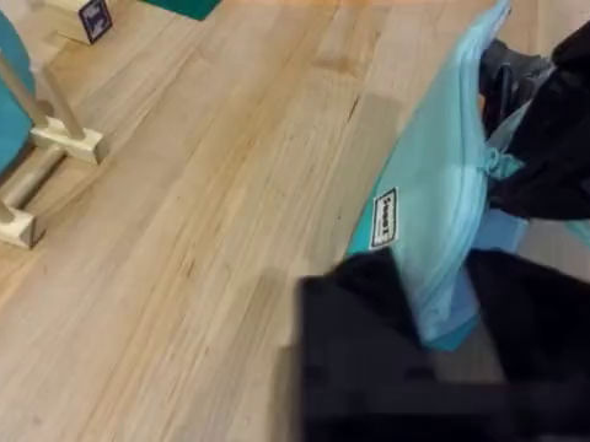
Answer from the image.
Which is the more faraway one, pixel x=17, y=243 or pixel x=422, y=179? Pixel x=17, y=243
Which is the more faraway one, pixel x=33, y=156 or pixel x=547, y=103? Pixel x=33, y=156
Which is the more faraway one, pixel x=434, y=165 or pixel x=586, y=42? Pixel x=434, y=165
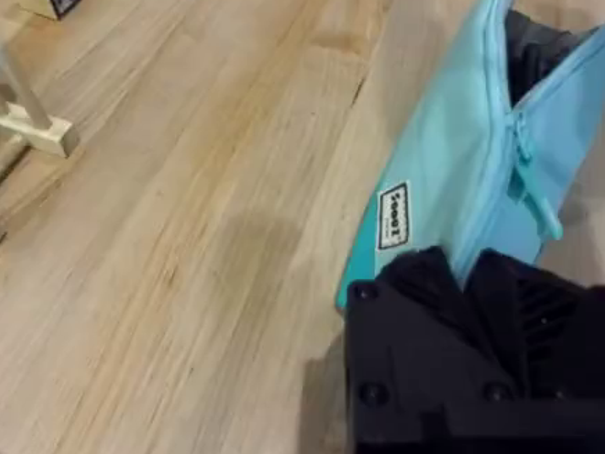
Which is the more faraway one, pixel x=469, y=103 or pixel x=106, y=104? Pixel x=106, y=104
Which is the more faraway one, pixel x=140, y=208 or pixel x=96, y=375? Pixel x=140, y=208
